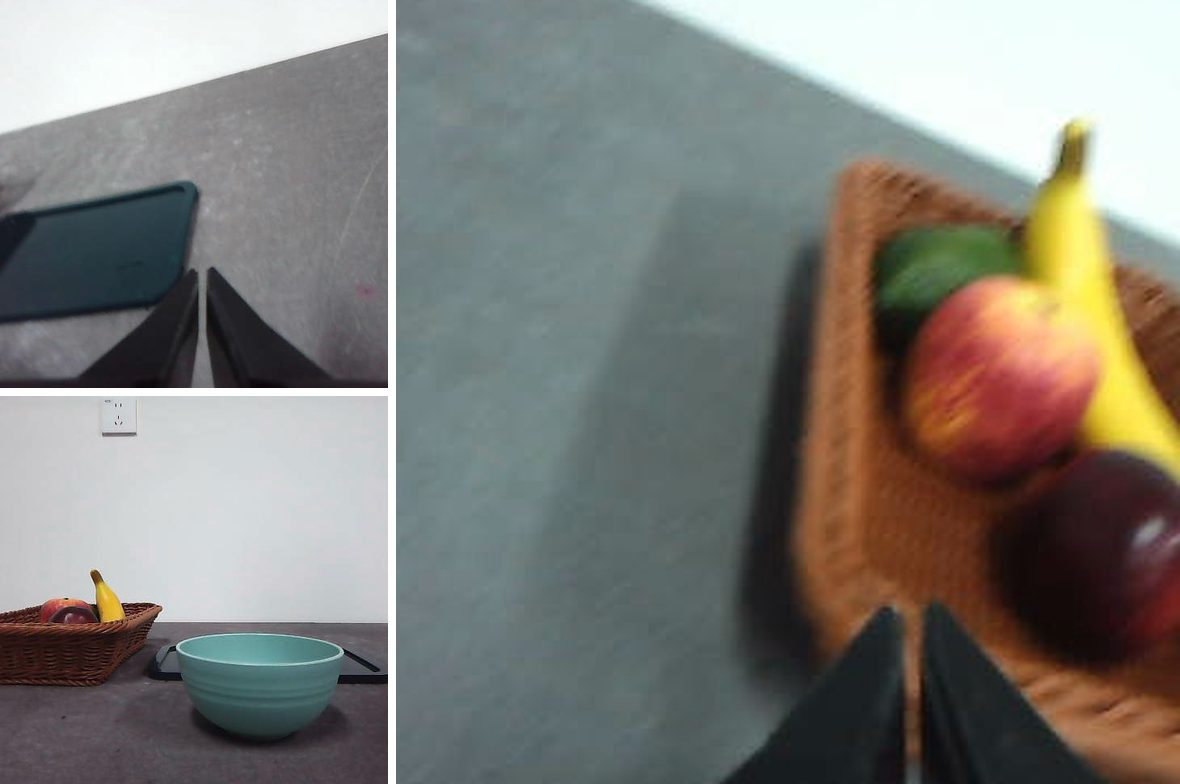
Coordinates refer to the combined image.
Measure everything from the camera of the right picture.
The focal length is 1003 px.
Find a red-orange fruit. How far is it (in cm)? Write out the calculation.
Location: (997, 377)
Edge pixels: (921, 453), (1064, 319)
Size in the image = sqrt((1064 - 921)^2 + (453 - 319)^2) = 196 px
True size ≈ 7.0 cm
Distance = focal length * true size / size in the image = 1003 * 7.0 / 196 = 35.8 cm
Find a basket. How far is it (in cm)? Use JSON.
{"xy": [855, 527], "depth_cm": 24.0}
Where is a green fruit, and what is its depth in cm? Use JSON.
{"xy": [939, 269], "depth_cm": 40.0}
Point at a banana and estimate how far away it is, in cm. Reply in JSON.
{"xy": [1101, 304], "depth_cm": 42.4}
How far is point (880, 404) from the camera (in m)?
0.39
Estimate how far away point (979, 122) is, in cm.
72.8
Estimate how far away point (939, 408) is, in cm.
35.3
